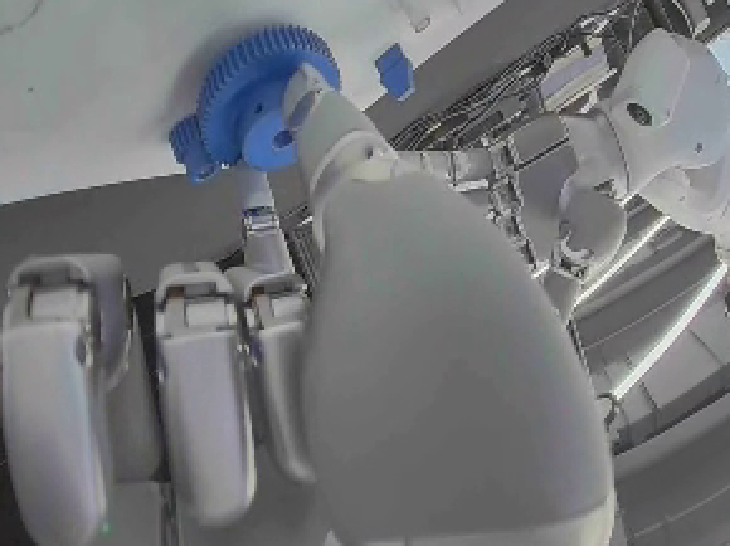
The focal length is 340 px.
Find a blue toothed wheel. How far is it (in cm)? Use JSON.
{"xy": [237, 114], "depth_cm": 13.0}
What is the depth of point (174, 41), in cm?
9.4
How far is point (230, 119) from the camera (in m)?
0.13
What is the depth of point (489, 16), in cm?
23.5
